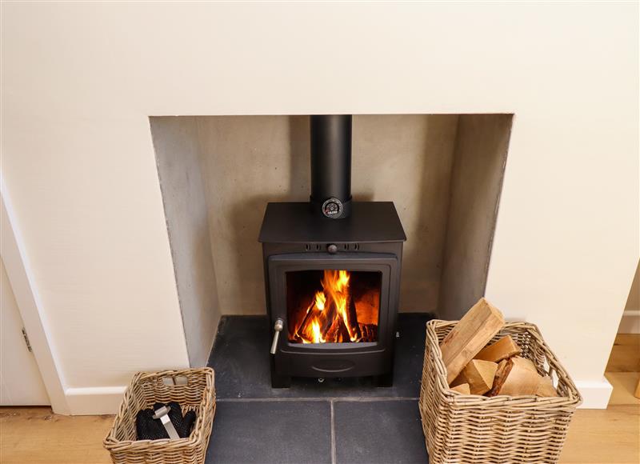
the point at (338, 18) z-depth: 149 cm.
the split log at (470, 337) distance from lens: 169 cm.
the burning log at (352, 318) z-depth: 194 cm.
the wood burning stove at (331, 271) depth: 187 cm.
farther item, the stove flue pipe vs the point at (267, 184): The point at (267, 184).
